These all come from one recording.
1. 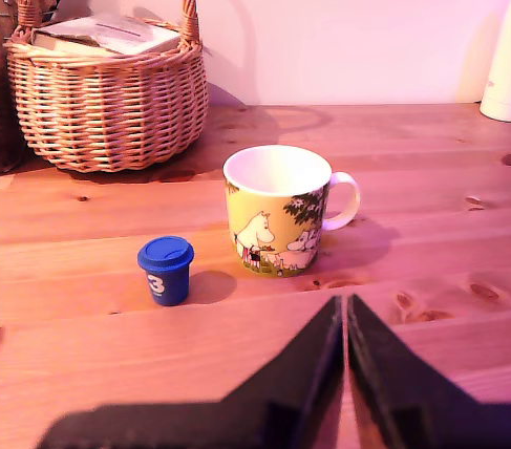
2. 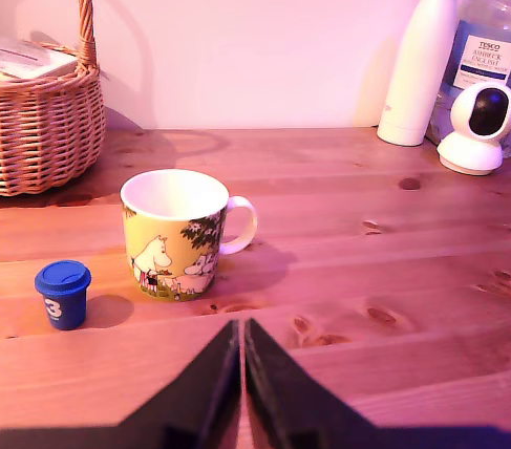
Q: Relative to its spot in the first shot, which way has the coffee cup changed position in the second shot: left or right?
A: Left.
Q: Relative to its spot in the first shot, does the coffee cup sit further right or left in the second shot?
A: Left.
